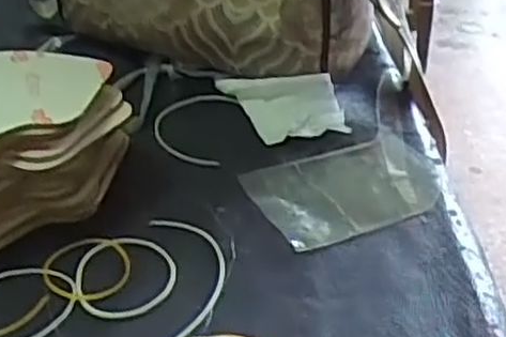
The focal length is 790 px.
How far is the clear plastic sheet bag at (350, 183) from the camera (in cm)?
46.7
